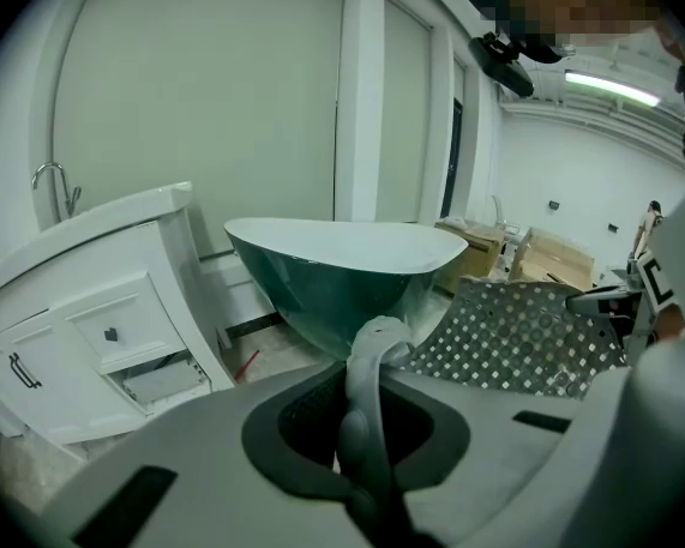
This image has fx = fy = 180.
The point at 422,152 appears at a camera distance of 146 cm.
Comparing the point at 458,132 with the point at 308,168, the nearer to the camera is the point at 308,168.
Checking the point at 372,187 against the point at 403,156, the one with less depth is the point at 372,187.
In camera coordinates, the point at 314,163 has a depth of 101 cm.
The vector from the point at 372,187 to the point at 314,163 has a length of 40 cm.
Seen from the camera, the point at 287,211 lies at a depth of 105 cm.
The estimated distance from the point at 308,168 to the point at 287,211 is 29 cm.
